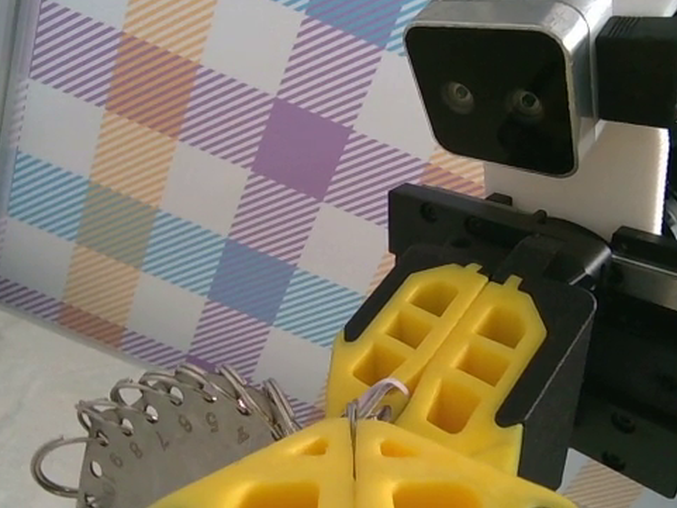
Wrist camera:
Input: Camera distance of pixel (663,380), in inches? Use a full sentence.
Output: The depth of pixel (663,380) is 5.6 in.
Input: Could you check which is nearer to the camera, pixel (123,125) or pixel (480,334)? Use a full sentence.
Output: Pixel (123,125) and pixel (480,334) differ in depth, and the closer of them is pixel (480,334).
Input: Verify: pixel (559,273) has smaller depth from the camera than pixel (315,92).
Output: yes
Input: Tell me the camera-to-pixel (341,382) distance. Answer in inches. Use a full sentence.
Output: The estimated depth of pixel (341,382) from the camera is 5.2 in.
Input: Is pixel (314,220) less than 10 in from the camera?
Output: no
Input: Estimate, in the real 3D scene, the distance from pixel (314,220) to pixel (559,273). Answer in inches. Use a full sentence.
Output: A straight line from pixel (314,220) to pixel (559,273) would be 19.9 in long.
